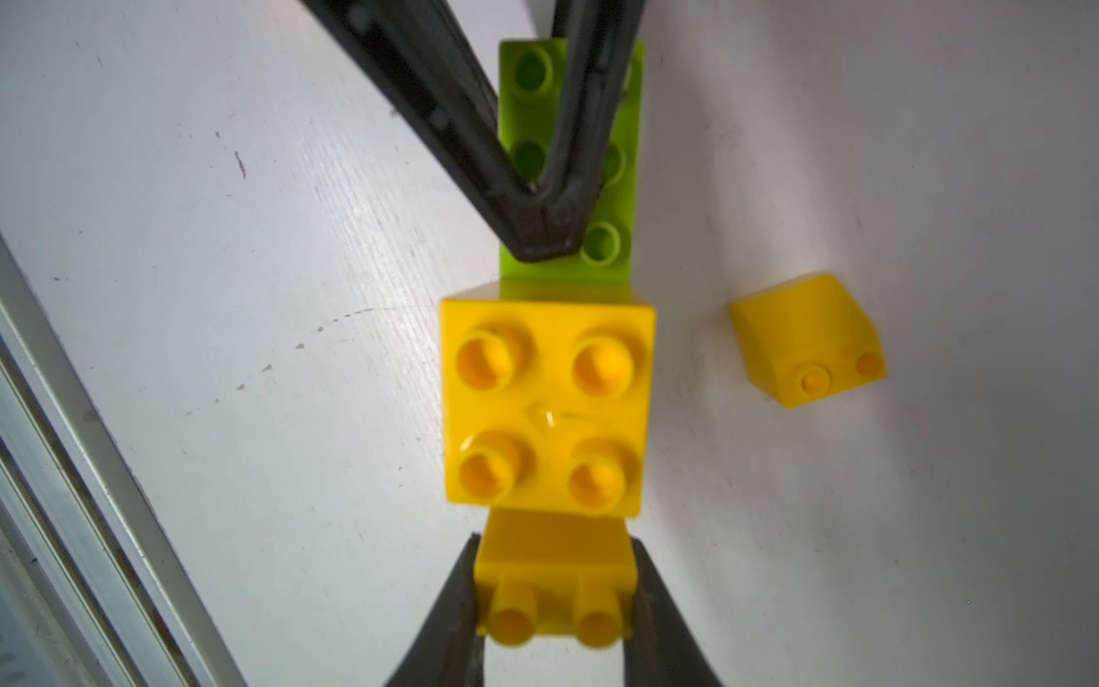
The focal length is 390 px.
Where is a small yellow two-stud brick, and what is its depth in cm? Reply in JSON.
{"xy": [553, 565], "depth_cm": 7.5}
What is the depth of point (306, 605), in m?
0.19
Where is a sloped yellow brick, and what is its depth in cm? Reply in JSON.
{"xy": [803, 339], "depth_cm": 12.3}
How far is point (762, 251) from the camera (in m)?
0.14
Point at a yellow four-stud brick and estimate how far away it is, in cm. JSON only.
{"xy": [547, 405], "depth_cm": 6.6}
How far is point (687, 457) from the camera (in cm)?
15.9
